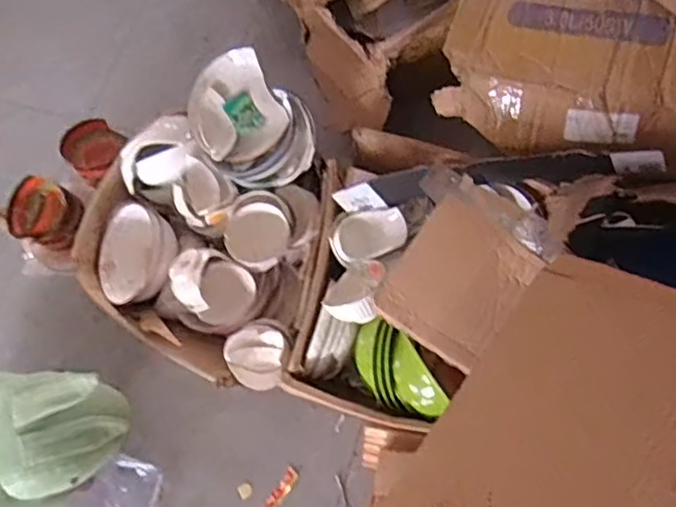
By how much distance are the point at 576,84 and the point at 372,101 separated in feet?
1.58

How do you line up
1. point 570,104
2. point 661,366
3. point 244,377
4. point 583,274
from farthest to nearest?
point 244,377
point 570,104
point 583,274
point 661,366

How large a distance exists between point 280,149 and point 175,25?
2.045 ft

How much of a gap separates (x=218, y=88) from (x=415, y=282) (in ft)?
1.96

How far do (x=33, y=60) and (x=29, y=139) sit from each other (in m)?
0.22

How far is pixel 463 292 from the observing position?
0.79 m

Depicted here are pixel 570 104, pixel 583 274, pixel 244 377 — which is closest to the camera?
pixel 583 274

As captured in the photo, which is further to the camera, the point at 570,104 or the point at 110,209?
the point at 110,209

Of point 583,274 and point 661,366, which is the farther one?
point 583,274

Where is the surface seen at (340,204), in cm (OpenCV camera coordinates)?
(1.0, -8.7, 108.0)

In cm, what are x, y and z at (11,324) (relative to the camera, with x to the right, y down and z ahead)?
(-65.7, 14.4, 140.9)

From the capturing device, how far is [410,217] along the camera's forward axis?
1161 mm

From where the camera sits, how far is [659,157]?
0.80 metres

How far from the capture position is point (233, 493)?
3.967 ft

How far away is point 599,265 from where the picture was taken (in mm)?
716

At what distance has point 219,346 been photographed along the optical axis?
112.3 centimetres

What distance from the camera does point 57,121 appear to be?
1.54 m

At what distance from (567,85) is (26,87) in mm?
1306

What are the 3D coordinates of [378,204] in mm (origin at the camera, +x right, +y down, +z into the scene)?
(75, -86, 1077)

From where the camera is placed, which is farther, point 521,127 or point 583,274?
point 521,127

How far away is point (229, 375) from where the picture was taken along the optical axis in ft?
3.65

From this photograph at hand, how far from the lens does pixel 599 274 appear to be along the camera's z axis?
2.304ft

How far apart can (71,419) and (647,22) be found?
100.6 centimetres
